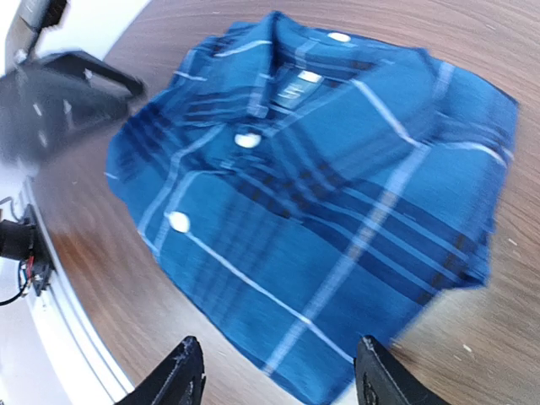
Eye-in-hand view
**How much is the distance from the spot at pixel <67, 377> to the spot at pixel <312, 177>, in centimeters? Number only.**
39.3

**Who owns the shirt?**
Can't tell.

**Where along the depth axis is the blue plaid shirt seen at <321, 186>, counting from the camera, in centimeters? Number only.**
14.9

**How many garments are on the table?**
There is one garment.

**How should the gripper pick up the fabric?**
Pinch a raised fold gently and lift slowly so the cloth doesn't slip or snag.

